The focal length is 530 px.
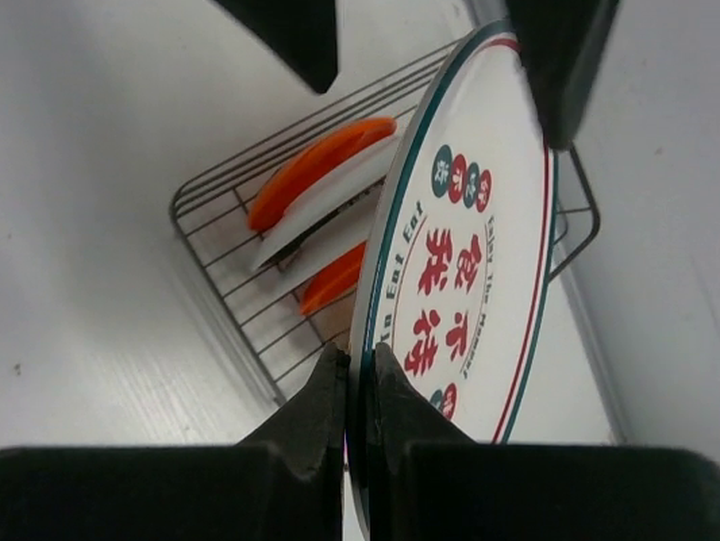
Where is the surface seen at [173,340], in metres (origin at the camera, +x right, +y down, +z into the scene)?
(-0.160, 0.060, 0.454)

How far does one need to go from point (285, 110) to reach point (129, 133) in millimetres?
146

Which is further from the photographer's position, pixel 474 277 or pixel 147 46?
pixel 147 46

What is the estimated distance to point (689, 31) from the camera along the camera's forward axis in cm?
50.8

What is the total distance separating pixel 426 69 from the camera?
0.600 meters

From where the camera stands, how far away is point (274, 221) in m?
0.437

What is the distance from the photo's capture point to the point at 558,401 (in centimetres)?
71.7

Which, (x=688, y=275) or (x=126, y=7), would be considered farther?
(x=688, y=275)

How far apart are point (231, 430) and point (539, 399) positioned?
41.5 centimetres

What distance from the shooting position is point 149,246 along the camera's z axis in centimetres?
44.5

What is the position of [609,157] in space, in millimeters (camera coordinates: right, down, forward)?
(297, -134, 628)

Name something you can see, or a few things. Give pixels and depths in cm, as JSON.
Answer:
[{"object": "white plate", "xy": [469, 254], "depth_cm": 19.4}]

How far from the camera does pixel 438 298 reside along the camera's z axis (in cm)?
18.1

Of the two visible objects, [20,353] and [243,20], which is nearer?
[243,20]

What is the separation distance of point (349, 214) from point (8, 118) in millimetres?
267

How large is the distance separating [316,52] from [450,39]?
49.1 cm

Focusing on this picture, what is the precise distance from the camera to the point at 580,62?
4.55 inches

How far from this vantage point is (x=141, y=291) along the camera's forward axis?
1.449 ft
